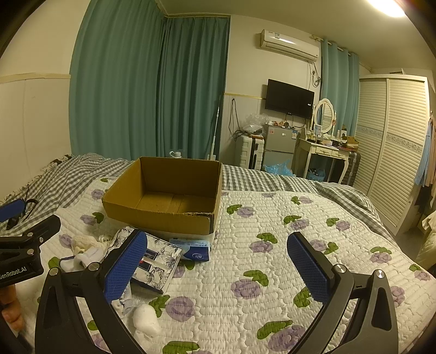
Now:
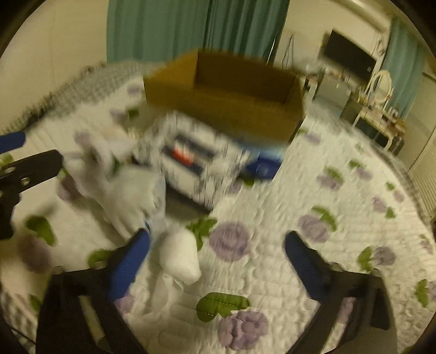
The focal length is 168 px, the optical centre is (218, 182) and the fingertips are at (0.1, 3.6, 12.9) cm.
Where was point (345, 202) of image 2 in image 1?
[278, 258]
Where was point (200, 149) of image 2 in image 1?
[146, 251]
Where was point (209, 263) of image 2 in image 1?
[168, 324]
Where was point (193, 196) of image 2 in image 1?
[147, 283]
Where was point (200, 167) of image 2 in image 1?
[148, 263]
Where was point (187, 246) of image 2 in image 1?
[149, 315]
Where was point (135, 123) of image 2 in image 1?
[101, 226]
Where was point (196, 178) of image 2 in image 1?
[146, 271]
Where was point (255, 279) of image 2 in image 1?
[200, 330]
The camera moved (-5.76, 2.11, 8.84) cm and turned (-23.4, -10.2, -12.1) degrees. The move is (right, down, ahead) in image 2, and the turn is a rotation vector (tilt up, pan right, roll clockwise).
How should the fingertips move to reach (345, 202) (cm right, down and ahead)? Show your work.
In image 1: (278, 258)
Lens distortion: too large to triangulate
Depth ~ 21.0 cm
Right of the camera ~ 20.5 cm
Down from the camera ~ 3.2 cm
Offset = (right, down, depth) - fingertips = (20.5, 3.2, 21.0) - (0.1, 3.6, 12.9) = (20.4, -0.4, 8.1) cm
Between the fingers? no
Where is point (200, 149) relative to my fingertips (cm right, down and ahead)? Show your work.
In image 1: (146, 251)
Lens distortion: too large to triangulate
Depth ~ 17.5 cm
Right of the camera = (x - centre x) * depth / focal length = (200 - 218) * 17.5 / 168 = -1.9 cm
Down from the camera = (y - centre y) * depth / focal length = (149 - 182) * 17.5 / 168 = -3.4 cm
Offset = (right, down, depth) - fingertips = (-1.9, -3.4, 17.5) - (0.1, 3.6, 12.9) = (-2.0, -7.0, 4.6) cm
Between the fingers? no
